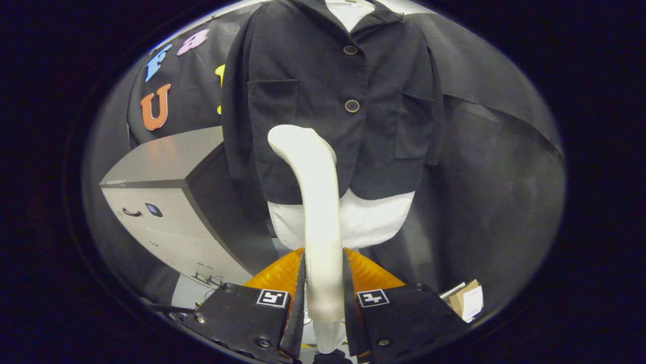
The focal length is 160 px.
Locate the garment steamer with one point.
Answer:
[315, 192]

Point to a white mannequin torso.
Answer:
(363, 222)

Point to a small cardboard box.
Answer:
[466, 301]

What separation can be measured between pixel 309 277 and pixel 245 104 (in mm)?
293

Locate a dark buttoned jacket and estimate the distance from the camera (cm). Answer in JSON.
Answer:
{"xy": [333, 96], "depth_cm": 20.2}

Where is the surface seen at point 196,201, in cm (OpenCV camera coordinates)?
(-19.5, 2.9, 18.1)

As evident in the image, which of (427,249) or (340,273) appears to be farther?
(427,249)

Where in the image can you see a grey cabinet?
(166, 202)

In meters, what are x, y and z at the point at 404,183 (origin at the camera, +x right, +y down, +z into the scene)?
(0.149, -0.003, 0.291)

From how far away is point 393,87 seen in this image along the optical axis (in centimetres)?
20.5

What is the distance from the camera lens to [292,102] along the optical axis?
7.95 inches

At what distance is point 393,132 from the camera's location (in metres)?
0.245

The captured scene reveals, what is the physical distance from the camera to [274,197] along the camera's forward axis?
25.3 centimetres

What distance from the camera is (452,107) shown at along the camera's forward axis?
345mm

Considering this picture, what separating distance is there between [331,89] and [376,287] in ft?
0.853

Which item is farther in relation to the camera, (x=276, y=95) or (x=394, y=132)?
(x=394, y=132)

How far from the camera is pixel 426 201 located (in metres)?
0.563

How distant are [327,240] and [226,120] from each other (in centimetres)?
26.3

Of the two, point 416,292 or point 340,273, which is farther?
point 340,273

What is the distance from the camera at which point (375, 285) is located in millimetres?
79

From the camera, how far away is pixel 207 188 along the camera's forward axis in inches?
8.39

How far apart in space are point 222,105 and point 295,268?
28.5 centimetres
